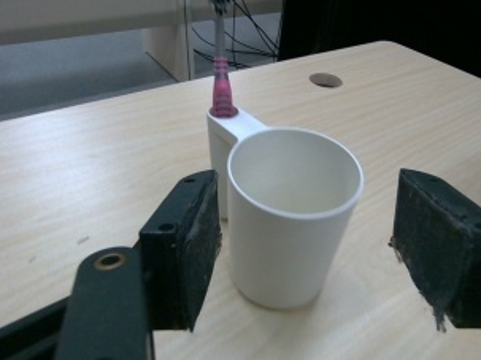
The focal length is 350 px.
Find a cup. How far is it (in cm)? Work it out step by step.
Pixel: (291, 181)
Edges: (280, 127), (310, 301)
Span in pixels = √((310 - 280)² + (301 - 127)²) = 177 px
Real span ≈ 11.3 cm
Depth = focal length × real span / span in pixels = 350 × 11.3 / 177 = 22.3 cm
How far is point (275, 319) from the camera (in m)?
0.221
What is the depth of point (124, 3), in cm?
139.1
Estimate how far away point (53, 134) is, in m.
0.348
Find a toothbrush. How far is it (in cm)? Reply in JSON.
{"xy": [223, 110], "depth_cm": 22.2}
